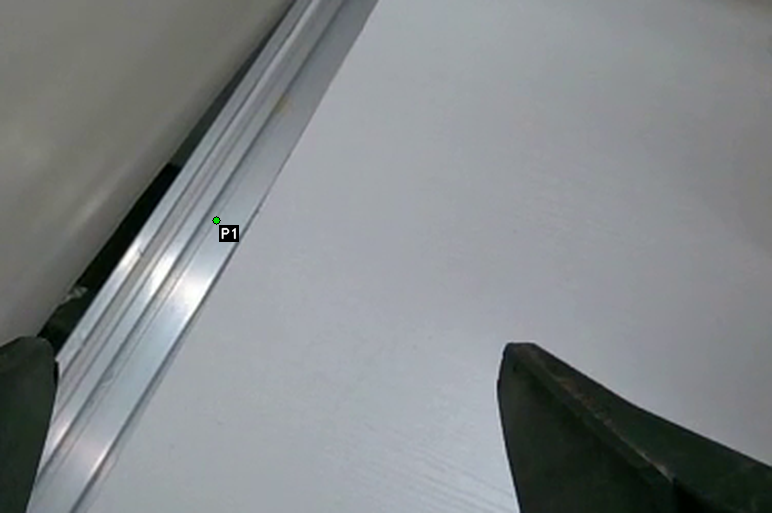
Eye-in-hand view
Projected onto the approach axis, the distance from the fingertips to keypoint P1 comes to 27 centimeters.
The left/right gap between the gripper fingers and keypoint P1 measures 5 centimeters left.
